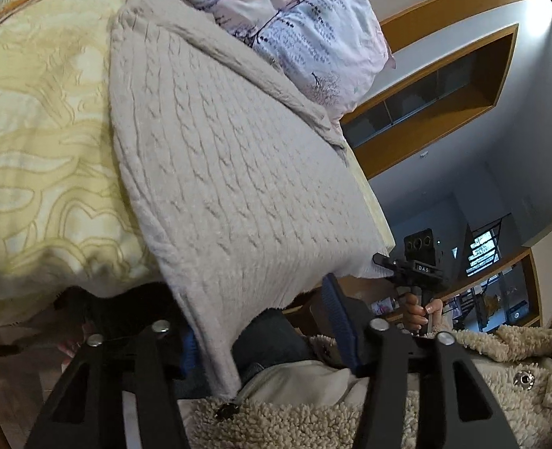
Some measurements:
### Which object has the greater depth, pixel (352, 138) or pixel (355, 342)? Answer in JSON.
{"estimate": "pixel (352, 138)"}

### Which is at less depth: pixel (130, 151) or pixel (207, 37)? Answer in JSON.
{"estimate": "pixel (130, 151)"}

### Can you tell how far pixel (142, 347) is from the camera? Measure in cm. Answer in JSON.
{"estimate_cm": 6.2}

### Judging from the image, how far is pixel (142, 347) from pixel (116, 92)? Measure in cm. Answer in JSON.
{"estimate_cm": 11.6}

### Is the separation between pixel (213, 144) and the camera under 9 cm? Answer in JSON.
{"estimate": false}

